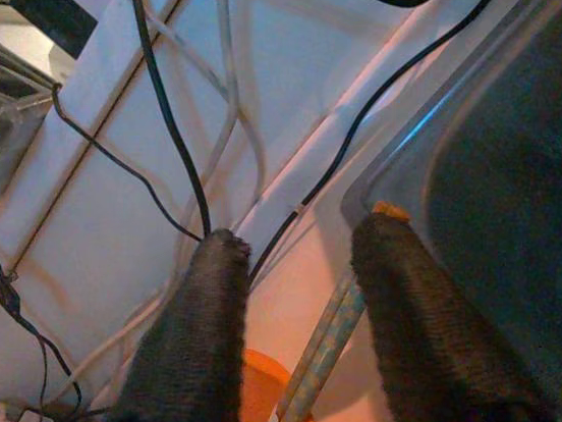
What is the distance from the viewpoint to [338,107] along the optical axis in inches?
14.75

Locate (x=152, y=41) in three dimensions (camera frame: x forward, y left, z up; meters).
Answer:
(0.330, 0.103, 0.136)

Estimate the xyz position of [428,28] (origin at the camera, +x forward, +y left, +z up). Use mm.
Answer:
(339, -120, 148)

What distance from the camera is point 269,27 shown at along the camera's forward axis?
0.33 m

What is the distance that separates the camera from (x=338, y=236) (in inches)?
12.40

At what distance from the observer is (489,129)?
285mm

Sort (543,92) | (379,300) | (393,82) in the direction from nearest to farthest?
(379,300) → (543,92) → (393,82)

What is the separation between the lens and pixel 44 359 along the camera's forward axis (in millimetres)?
461

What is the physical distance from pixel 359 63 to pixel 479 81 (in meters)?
0.11

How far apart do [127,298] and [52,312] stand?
8.6 cm

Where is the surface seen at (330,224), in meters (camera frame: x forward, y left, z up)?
(0.335, -0.040, -0.012)

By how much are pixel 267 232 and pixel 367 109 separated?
0.15 meters

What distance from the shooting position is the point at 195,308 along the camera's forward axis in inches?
2.77

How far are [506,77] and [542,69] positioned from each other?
2.3 cm

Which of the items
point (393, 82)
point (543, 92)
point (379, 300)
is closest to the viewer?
point (379, 300)

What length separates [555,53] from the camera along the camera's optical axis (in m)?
0.28

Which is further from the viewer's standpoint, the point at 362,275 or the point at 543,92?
the point at 543,92

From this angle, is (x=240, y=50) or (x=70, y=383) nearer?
(x=240, y=50)

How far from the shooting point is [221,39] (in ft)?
0.95

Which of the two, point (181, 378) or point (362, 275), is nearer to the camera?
point (181, 378)

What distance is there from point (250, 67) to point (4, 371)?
44.6cm

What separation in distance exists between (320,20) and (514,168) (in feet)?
0.61

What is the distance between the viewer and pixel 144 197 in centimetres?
37.4
